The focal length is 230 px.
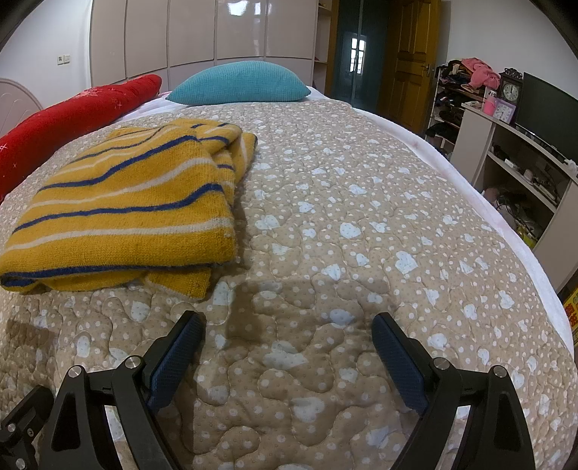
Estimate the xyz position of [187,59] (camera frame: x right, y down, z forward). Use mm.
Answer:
(-884, -1574, 1484)

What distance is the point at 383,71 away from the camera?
7.600 feet

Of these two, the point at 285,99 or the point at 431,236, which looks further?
the point at 285,99

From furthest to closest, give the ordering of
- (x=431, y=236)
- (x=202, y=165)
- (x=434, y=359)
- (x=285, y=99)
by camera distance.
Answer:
(x=285, y=99) → (x=431, y=236) → (x=202, y=165) → (x=434, y=359)

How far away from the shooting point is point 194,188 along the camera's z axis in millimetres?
114

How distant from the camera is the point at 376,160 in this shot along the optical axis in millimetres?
270

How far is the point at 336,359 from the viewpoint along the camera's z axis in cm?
9.3

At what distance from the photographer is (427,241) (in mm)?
155

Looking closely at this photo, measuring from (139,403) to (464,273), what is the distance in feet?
0.617

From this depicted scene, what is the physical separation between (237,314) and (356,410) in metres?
0.073

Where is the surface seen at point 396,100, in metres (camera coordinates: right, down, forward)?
(1.274, -1.619, 2.225)

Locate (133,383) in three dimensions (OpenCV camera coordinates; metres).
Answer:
(-0.049, 0.046, 0.050)

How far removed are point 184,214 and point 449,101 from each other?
89.74 inches

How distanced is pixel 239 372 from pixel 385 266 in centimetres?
10.3

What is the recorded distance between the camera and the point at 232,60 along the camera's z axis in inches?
62.37

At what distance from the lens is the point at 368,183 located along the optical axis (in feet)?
0.722

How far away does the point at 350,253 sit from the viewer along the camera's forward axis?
0.144 metres

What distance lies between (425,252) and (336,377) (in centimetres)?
10.9

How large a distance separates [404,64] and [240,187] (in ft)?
9.588

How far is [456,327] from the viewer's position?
9.7 cm

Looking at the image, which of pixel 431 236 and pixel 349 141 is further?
pixel 349 141

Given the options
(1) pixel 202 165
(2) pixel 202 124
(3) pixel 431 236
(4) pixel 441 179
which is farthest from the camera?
(4) pixel 441 179

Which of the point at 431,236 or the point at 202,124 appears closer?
the point at 431,236
